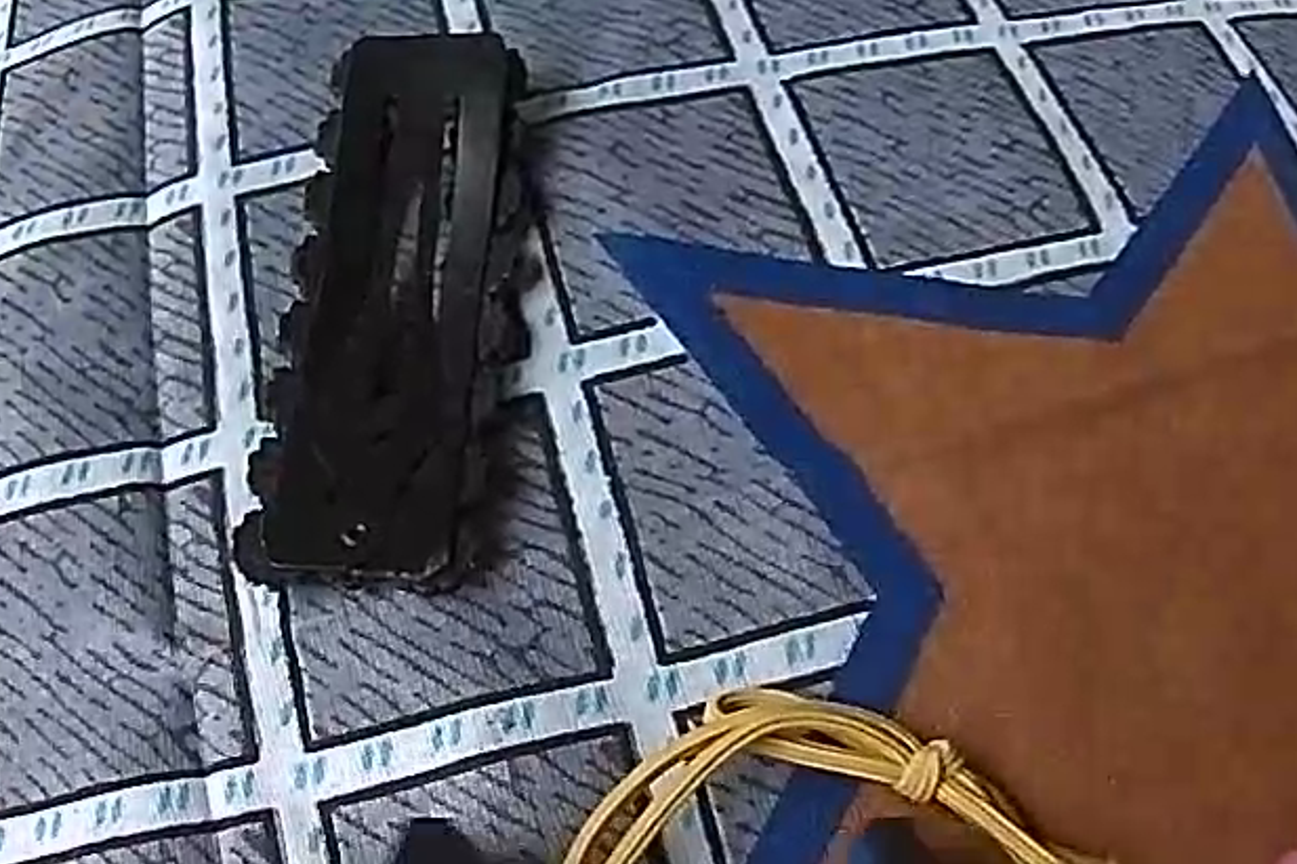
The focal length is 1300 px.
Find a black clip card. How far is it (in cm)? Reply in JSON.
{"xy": [406, 305], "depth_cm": 15.5}
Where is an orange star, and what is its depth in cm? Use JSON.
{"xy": [1174, 518], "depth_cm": 14.6}
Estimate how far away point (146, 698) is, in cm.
13.6
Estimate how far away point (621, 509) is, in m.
0.147
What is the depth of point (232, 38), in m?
0.183
